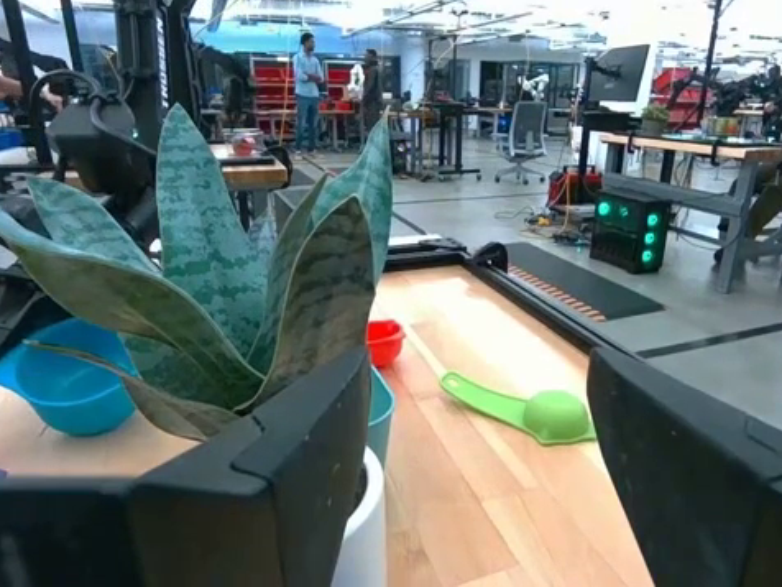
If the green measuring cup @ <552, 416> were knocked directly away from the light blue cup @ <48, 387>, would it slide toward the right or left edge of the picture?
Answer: right
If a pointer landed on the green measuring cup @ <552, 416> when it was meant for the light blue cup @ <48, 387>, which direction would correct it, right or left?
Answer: left
